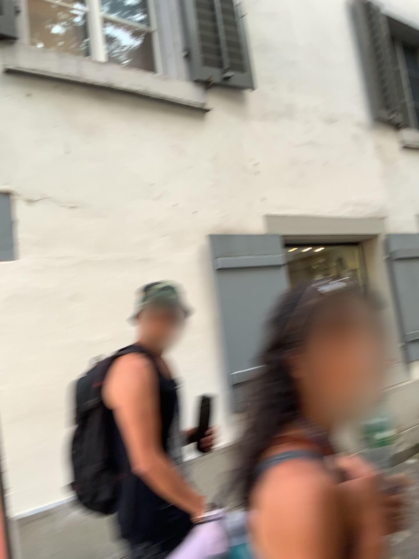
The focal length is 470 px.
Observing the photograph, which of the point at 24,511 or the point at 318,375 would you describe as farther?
the point at 24,511

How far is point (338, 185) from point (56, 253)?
103 inches

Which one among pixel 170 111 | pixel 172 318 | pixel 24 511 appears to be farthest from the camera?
pixel 170 111

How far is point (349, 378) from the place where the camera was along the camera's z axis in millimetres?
788

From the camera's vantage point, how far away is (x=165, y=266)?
3029 millimetres

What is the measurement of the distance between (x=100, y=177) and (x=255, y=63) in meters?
1.81

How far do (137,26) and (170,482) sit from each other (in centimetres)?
319

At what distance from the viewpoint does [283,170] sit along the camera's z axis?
3785 millimetres

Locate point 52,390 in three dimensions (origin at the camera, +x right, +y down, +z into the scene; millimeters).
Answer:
(-842, 602, 2488)

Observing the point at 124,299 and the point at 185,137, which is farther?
the point at 185,137

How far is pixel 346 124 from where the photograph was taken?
4.41 metres

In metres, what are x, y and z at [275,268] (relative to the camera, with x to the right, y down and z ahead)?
(0.48, -0.07, 3.49)

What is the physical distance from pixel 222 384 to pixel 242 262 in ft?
2.79

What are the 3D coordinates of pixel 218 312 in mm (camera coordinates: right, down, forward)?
(53, 231, 3137)

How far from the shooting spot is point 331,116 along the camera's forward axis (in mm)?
4289

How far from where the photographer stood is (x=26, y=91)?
2.66 metres

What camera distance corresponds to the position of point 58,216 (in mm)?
2674

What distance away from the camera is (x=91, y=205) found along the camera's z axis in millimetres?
2799

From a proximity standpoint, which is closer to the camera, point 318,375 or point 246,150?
point 318,375

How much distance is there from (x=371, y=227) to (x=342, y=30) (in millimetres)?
2015

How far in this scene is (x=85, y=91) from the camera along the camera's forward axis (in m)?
2.87

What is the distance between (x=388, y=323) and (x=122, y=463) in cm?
342

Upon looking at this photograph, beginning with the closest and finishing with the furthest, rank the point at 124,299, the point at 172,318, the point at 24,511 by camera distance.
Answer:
the point at 172,318 → the point at 24,511 → the point at 124,299
